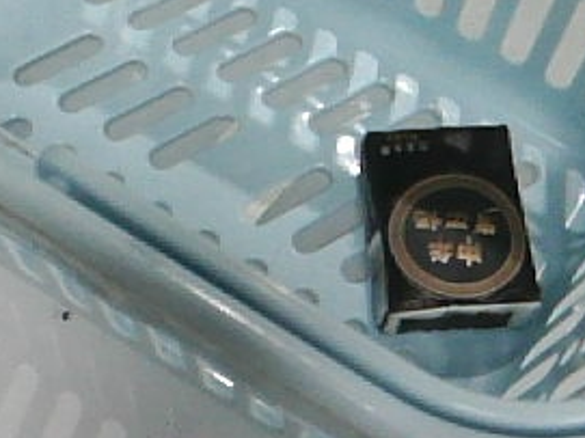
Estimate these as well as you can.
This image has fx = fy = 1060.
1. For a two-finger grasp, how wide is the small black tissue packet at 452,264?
2.2 inches
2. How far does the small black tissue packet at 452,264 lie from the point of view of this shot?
14.8 inches
